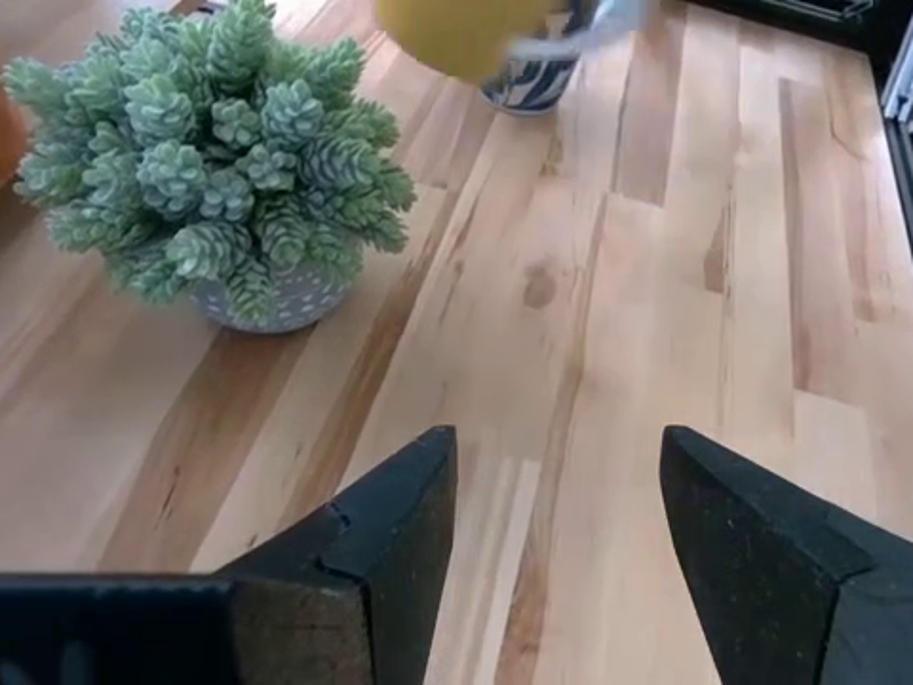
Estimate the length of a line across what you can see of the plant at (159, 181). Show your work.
Physical size ≈ 12.8 cm
Edges: (50, 229), (355, 97)
Size in pixels = √((355 − 50)² + (229 − 97)²) = 332 px
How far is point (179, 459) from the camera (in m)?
0.273
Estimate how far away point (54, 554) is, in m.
0.244
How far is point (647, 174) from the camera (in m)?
0.441
